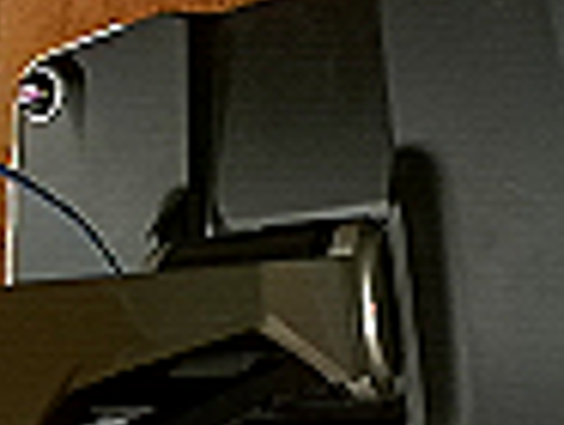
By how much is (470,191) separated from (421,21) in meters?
0.139

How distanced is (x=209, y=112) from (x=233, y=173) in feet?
0.224

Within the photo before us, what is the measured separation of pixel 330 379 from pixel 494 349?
0.403 ft

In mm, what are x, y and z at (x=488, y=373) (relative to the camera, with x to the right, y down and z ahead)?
(136, 107, 349)

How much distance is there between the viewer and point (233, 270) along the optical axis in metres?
0.243

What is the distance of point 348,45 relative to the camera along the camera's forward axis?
484 millimetres

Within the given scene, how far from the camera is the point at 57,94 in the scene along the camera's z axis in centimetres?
57.4

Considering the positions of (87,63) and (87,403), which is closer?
(87,403)

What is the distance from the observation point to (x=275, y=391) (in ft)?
0.863

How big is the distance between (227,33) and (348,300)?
34.3cm

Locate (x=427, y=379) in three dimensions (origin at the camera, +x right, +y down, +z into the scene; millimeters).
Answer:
(99, 114, 362)

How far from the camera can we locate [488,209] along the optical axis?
0.371 meters

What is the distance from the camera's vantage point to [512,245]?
0.360 metres

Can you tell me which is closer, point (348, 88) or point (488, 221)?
point (488, 221)

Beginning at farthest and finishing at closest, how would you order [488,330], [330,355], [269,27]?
[269,27] > [488,330] > [330,355]

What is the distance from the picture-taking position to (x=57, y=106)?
0.575m

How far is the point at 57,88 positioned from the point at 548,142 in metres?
0.463

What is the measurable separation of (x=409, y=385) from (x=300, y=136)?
23.1 centimetres

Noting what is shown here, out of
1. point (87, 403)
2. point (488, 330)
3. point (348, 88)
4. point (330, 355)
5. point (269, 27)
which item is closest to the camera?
point (87, 403)

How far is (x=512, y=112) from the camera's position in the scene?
1.240 feet

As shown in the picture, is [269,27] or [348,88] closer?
[348,88]

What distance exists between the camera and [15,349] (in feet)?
0.443

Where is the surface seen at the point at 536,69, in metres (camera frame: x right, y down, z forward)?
(0.179, -0.101, 0.377)
